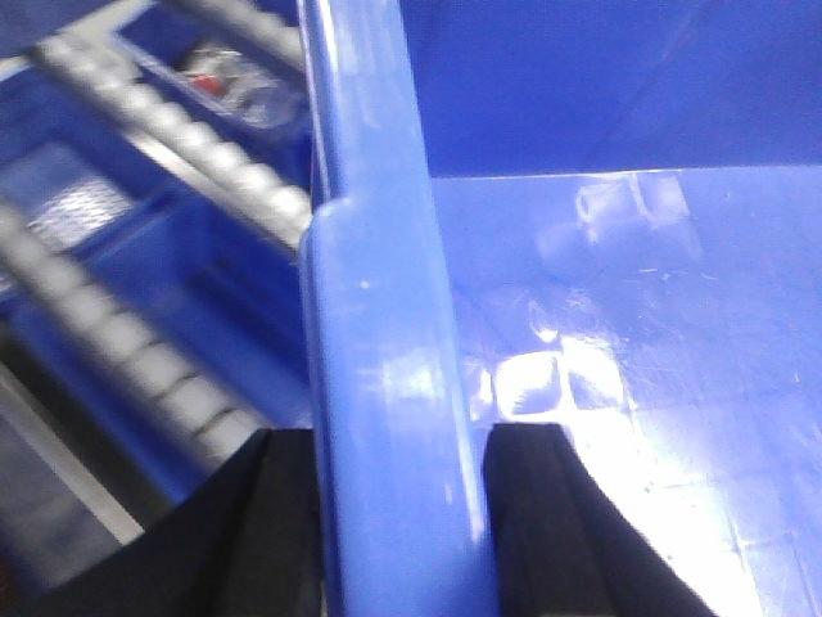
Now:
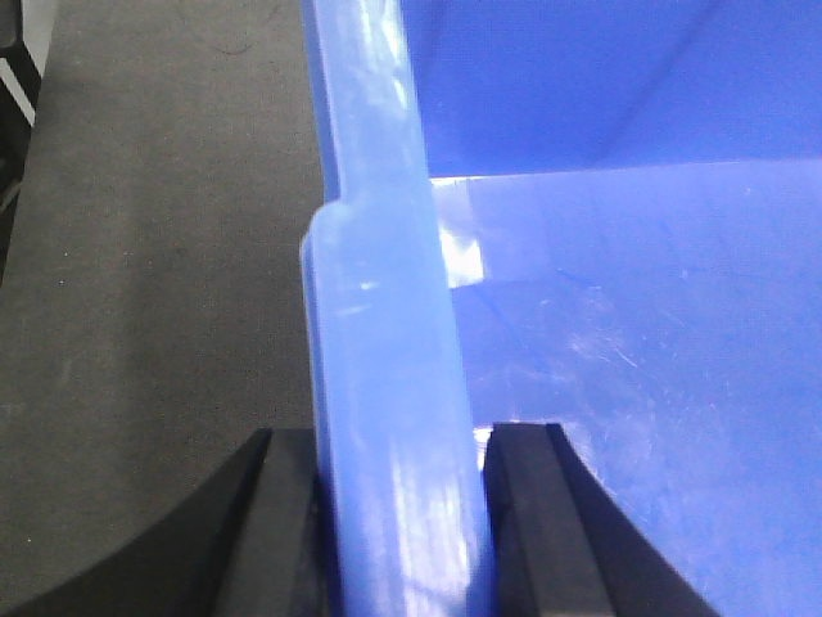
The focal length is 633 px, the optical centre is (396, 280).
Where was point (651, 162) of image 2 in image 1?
[649, 164]
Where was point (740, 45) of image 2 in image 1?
[739, 47]
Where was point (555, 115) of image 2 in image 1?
[555, 114]
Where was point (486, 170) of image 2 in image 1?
[484, 170]
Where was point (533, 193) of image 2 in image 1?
[532, 193]
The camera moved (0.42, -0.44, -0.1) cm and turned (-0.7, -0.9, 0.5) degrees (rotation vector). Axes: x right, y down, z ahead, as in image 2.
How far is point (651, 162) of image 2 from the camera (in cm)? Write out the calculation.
Match in image 1: (649, 164)
Lens distortion: small
Without the rotation = (649, 164) rotated by (0.7, 0.9, -0.5) degrees = (660, 153)
Shift in x = 660 − 651 = 9 px, too small to triangulate
Depth ≈ 33.0 cm
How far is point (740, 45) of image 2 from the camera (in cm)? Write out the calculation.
Match in image 1: (739, 47)
Lens distortion: small
Without the rotation = (739, 47) rotated by (0.7, 0.9, -0.5) degrees = (751, 33)
Shift in y = 33 − 45 = -12 px
Pixels from centre = 33 − 280 = -247 px
Depth = (focal length × move down − pixels from centre × move ahead) / shift = (633 × (-0.44) − (-247) × (-0.1)) / (-12) = (-278.52 − 24.7) / (-12) = -303.22 / (-12) = 25.3 cm
